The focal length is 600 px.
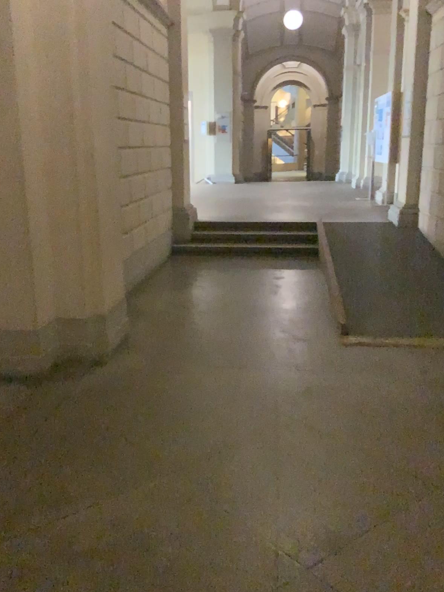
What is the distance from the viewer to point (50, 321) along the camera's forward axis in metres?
4.03

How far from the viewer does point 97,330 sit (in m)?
4.21

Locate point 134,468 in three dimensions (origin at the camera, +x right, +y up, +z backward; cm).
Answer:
(-41, -81, -284)

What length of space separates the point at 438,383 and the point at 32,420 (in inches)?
97.8

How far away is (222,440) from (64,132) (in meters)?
2.20

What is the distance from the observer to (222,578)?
213 cm

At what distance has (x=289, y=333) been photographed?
488cm

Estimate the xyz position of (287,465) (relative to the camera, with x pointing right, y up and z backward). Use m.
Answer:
(0.31, -0.80, -2.88)

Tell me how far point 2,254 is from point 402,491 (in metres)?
2.65

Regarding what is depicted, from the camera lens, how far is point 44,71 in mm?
3744

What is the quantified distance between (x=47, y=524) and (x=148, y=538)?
0.42 meters

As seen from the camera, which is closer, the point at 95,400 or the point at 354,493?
the point at 354,493

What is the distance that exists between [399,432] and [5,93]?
2926 mm

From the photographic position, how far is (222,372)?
13.4 feet

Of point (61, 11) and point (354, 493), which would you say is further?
point (61, 11)

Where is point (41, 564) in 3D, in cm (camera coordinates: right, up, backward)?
(-65, -97, -217)

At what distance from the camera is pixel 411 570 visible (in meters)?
2.19

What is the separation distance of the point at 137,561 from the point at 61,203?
248 centimetres

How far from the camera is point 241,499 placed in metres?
2.60

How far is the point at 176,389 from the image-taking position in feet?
12.4
